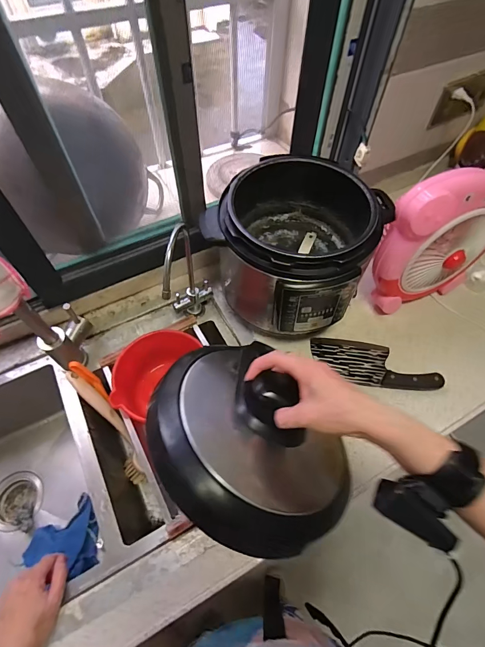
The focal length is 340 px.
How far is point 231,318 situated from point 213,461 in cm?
38.2

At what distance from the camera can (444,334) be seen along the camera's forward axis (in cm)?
72.0

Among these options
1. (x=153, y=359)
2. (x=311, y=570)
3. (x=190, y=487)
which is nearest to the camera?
(x=190, y=487)

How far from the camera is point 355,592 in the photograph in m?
1.12

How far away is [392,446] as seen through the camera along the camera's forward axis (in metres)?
0.30

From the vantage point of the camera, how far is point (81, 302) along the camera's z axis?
0.69 m

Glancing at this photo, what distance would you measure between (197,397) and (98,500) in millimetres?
298

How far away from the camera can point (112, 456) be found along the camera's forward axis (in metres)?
0.65

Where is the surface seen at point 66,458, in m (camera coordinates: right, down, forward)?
(-0.384, 0.294, 0.743)

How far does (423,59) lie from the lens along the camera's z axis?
67.0 centimetres

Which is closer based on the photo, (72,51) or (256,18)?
(72,51)

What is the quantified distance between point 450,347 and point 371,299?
0.610 ft

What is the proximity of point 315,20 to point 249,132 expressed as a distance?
0.52 m

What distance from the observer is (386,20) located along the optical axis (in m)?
0.61

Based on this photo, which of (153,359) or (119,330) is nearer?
(153,359)

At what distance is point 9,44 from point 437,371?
825 mm

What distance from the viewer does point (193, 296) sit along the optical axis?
2.247 ft

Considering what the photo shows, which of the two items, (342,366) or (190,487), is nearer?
(190,487)

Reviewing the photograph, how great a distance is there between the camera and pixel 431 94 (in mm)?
771

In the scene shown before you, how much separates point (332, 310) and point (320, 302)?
0.146ft

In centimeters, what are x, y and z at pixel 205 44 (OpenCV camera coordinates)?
(-8.9, -66.1, 80.7)

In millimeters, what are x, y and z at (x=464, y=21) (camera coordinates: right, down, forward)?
(415, -563, 636)

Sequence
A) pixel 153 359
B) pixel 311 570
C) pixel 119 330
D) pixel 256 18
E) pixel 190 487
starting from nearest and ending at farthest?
1. pixel 190 487
2. pixel 153 359
3. pixel 119 330
4. pixel 256 18
5. pixel 311 570
